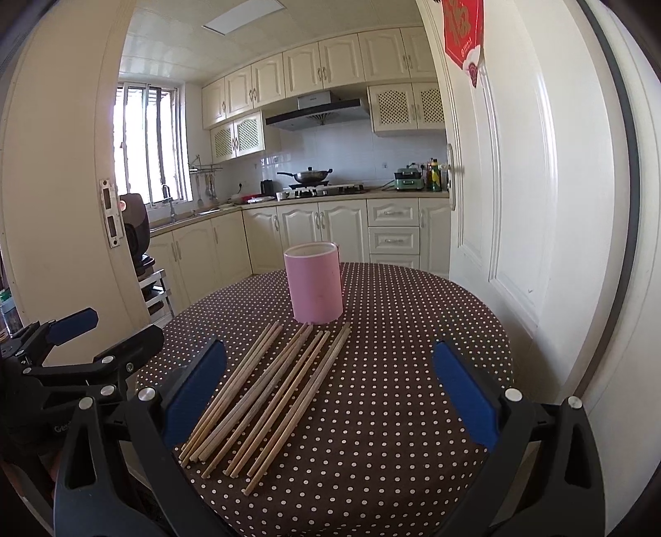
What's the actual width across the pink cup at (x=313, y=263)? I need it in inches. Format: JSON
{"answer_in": 2.9}

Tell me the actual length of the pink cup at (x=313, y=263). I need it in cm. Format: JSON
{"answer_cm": 12.3}

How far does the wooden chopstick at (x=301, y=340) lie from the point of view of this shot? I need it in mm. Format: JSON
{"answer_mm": 321}

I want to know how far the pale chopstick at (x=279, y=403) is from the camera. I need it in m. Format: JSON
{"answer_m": 0.224}

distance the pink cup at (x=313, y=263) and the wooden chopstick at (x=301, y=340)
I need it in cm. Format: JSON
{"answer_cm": 10.0}

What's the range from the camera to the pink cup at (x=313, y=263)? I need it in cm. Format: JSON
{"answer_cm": 33.2}

